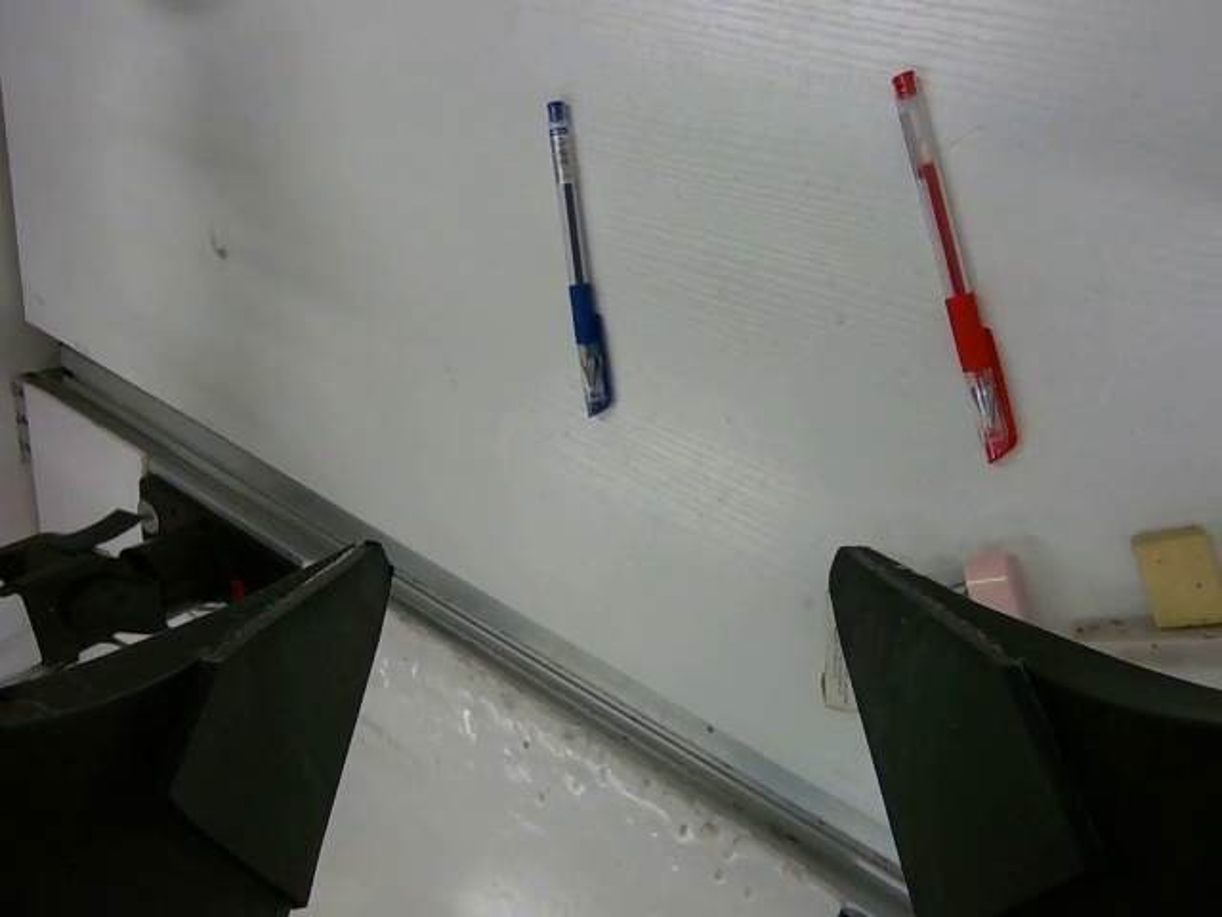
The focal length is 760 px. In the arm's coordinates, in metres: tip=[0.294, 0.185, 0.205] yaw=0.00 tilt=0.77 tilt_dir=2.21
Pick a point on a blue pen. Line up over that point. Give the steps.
Blue pen: at (579, 258)
Spot straight below the gripper: (850, 395)
Offset right in the image ≈ -0.131 m
Offset up in the image ≈ 0.057 m
Image right, in the arm's axes = (cos(yaw), sin(yaw)) = (cos(0.00), sin(0.00)) = (1.000, 0.000)
Image up, in the arm's axes = (-sin(yaw), cos(yaw)) = (0.000, 1.000)
Move = offset right * image right + offset up * image up = -0.131 * (1.000, 0.000) + 0.057 * (0.000, 1.000) = (-0.131, 0.057) m
Goal = tip + move = (0.294, 0.185) + (-0.131, 0.057) = (0.163, 0.242) m
Distance to move = sqrt((-0.131)^2 + 0.057^2) = 0.143 m
Lined up before the move (within 0.02 m)? 0.143 >= 0.02, so no
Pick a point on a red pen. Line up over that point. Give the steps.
Red pen: at (955, 268)
Spot straight below the gripper: (850, 395)
Offset right in the image ≈ 0.036 m
Offset up in the image ≈ 0.052 m
Image right, in the arm's axes = (cos(yaw), sin(yaw)) = (cos(0.00), sin(0.00)) = (1.000, 0.000)
Image up, in the arm's axes = (-sin(yaw), cos(yaw)) = (0.000, 1.000)
Move = offset right * image right + offset up * image up = 0.036 * (1.000, 0.000) + 0.052 * (0.000, 1.000) = (0.036, 0.052) m
Goal = tip + move = (0.294, 0.185) + (0.036, 0.052) = (0.330, 0.237) m
Distance to move = sqrt(0.036^2 + 0.052^2) = 0.063 m
Lined up before the move (within 0.02 m)? 0.063 >= 0.02, so no
